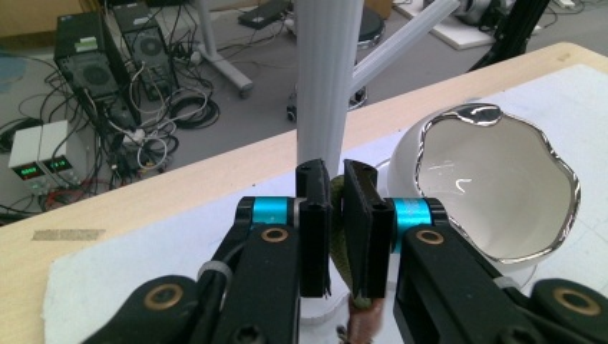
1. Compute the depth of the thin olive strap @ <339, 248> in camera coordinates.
4 inches
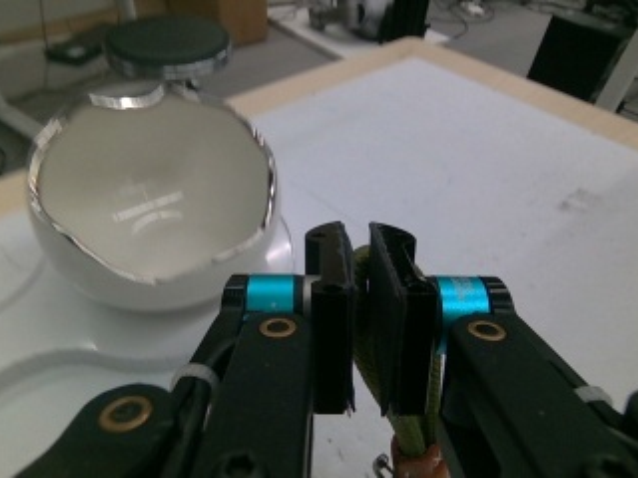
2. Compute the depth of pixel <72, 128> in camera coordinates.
9 inches
